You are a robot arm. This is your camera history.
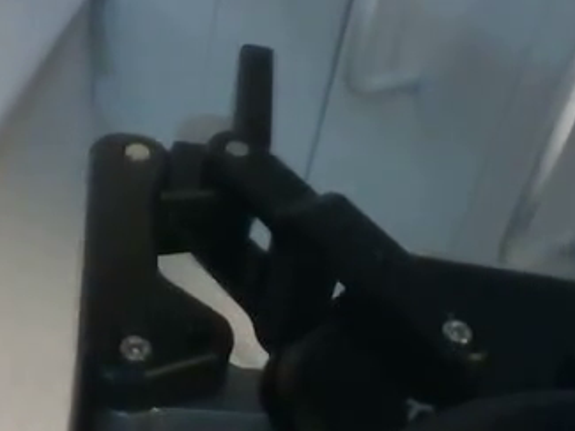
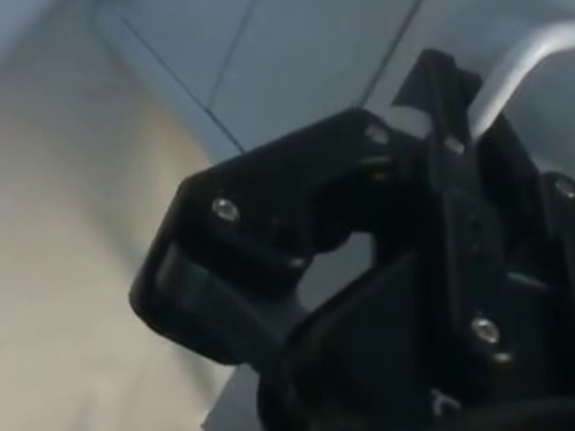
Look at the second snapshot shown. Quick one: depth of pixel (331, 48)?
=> 458mm
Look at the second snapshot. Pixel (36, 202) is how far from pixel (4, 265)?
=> 56mm
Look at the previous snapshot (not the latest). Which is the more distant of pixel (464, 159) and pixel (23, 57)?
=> pixel (23, 57)
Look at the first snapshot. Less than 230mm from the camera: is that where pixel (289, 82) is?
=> no
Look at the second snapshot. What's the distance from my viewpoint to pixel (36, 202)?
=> 651mm
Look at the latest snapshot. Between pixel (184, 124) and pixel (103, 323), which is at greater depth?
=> pixel (103, 323)
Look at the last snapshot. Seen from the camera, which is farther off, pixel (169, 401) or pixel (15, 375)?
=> pixel (169, 401)
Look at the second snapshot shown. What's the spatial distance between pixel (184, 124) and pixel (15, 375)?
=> 326mm
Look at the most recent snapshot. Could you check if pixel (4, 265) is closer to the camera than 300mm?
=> no
